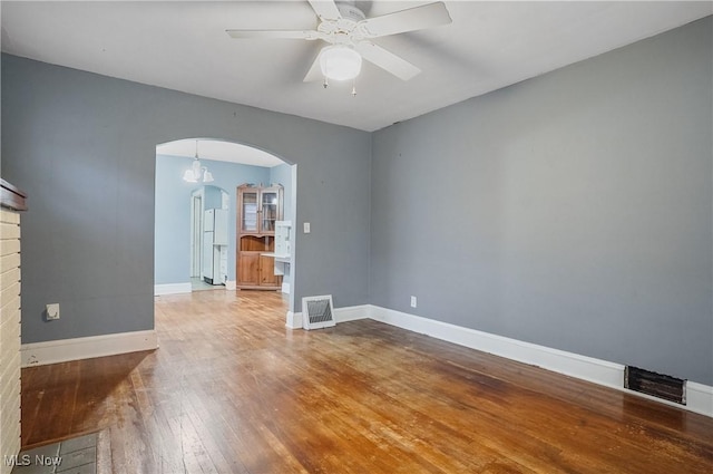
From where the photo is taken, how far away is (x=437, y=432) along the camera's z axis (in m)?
2.16

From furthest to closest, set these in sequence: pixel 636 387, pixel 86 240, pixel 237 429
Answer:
1. pixel 86 240
2. pixel 636 387
3. pixel 237 429

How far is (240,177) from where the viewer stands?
25.6ft

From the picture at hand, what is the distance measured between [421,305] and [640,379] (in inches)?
86.0

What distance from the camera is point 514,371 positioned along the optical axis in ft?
10.3

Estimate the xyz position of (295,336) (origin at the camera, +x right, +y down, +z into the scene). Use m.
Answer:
(-0.70, 1.15, 4.18)

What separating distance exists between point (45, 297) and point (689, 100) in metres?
5.29

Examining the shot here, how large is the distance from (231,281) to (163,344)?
380 cm

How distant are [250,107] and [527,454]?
4.12 m

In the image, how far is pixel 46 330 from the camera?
319 cm

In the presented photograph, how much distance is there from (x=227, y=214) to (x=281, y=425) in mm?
6302

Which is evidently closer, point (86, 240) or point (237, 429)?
point (237, 429)

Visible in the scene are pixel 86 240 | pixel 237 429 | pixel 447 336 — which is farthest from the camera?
pixel 447 336

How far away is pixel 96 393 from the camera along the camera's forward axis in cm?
263

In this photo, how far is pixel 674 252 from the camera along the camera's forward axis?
254 cm

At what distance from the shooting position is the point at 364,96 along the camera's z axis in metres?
3.83

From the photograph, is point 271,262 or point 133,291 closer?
point 133,291

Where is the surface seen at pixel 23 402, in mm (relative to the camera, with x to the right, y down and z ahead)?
(-2263, 1122, 2463)

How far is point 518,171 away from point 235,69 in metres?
2.78

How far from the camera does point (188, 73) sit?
333 cm

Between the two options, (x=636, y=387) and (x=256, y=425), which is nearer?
(x=256, y=425)

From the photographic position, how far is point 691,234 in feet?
8.11

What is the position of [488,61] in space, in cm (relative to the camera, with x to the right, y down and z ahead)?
(111, -147, 304)
